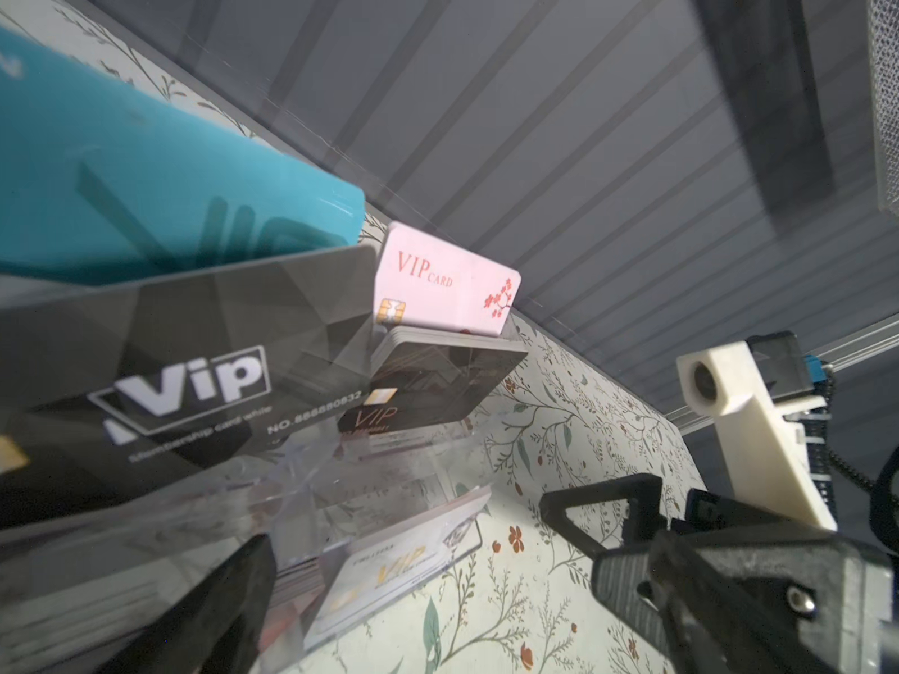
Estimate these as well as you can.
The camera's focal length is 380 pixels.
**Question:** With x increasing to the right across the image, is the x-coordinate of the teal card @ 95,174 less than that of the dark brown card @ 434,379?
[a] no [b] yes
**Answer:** [b] yes

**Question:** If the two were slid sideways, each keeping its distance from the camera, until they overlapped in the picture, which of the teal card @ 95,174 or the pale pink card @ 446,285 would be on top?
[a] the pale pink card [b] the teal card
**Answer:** [b] the teal card

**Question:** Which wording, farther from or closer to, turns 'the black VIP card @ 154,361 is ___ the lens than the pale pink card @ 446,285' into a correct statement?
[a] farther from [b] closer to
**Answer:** [b] closer to

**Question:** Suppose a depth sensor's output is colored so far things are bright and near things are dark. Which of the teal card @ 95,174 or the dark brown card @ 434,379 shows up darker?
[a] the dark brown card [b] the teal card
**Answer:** [b] the teal card

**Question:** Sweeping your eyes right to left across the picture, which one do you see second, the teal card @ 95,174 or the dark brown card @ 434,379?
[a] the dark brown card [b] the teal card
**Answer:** [b] the teal card

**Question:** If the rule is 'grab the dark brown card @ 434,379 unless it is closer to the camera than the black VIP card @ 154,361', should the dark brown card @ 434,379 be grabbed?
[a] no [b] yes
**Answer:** [b] yes

